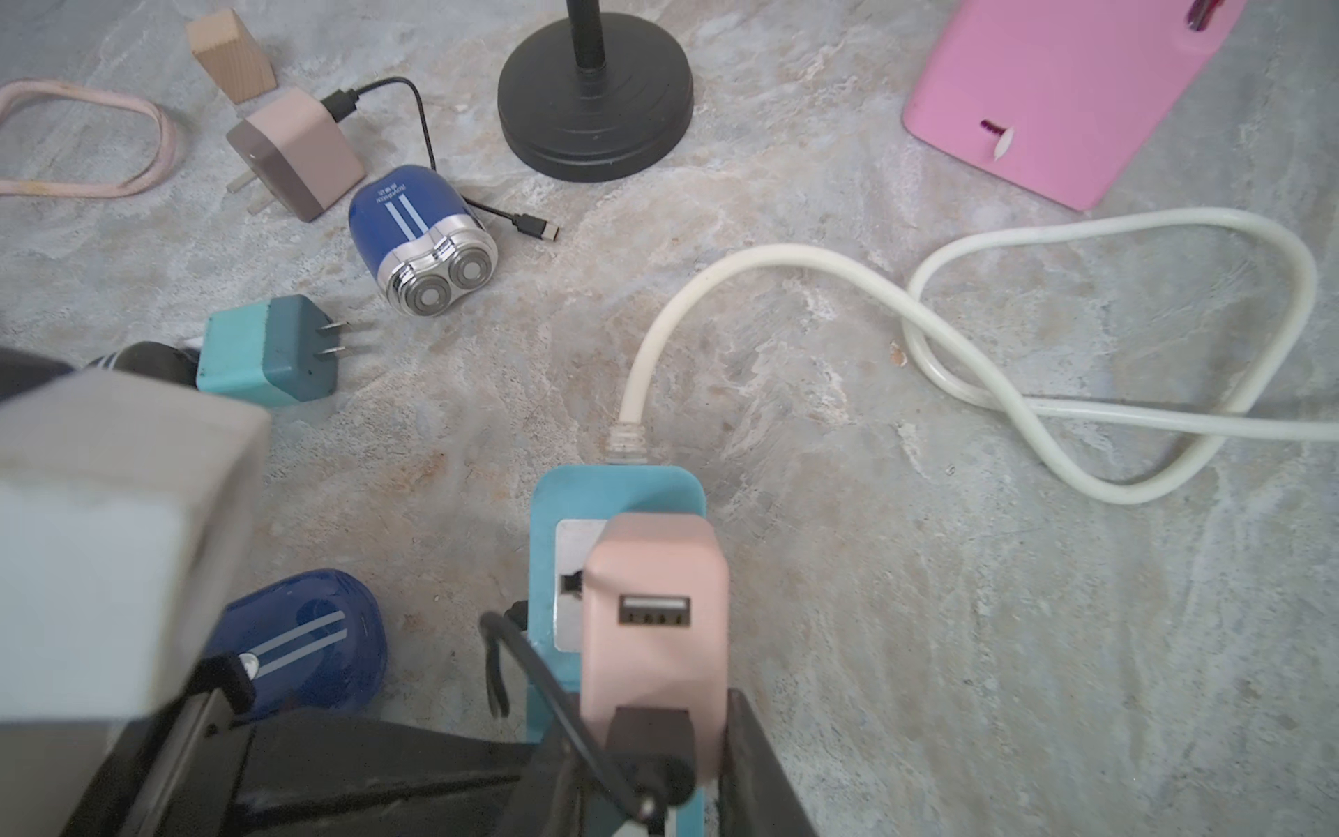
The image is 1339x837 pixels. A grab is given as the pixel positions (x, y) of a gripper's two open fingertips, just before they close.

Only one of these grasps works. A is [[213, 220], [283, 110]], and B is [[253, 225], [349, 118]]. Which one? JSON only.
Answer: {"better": "B", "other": "misses"}

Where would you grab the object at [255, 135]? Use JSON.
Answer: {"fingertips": [[257, 188], [374, 157]]}

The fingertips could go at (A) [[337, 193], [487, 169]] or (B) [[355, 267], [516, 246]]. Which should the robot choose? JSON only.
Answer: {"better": "B", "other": "misses"}

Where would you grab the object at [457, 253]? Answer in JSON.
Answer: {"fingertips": [[363, 296], [496, 215]]}

